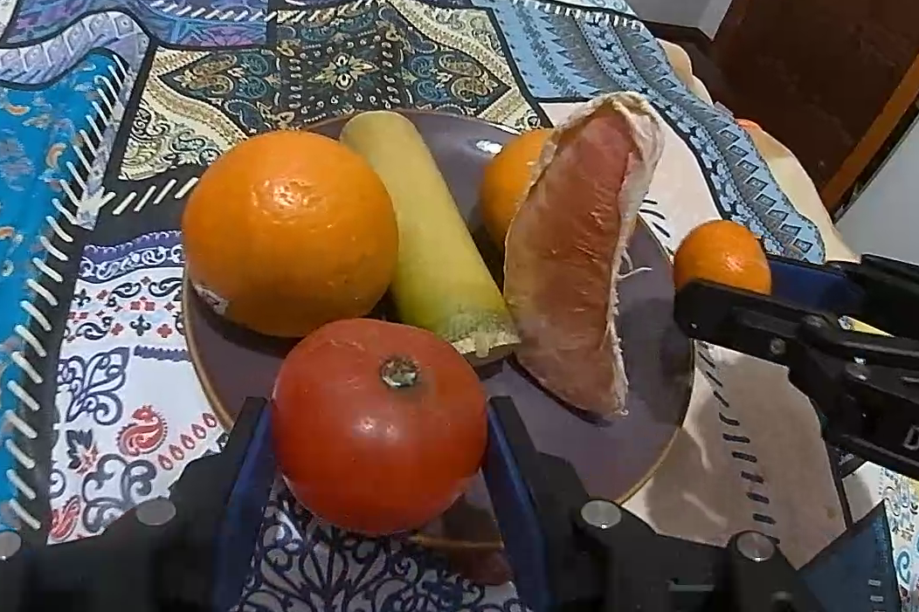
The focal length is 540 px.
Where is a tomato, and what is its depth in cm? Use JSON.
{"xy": [377, 406], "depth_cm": 10.0}
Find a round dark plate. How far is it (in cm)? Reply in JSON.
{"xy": [615, 457], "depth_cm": 16.1}
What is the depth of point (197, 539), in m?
0.07
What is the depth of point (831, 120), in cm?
131.5
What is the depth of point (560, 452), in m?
0.17
